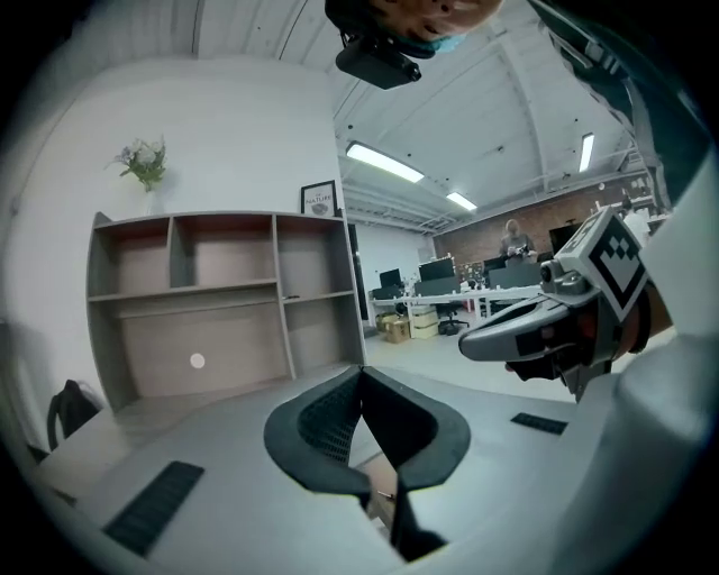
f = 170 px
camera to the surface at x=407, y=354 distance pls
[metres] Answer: It's about 2.389 metres away.
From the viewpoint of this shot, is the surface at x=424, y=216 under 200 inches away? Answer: yes
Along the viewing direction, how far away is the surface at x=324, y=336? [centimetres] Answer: 66.5 centimetres, roughly.
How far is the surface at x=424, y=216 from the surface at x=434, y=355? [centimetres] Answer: Approximately 342.3 centimetres.
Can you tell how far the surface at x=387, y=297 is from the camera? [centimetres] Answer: Roughly 346.2 centimetres from the viewpoint.
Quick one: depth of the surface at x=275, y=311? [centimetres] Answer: Estimated at 57.9 centimetres.
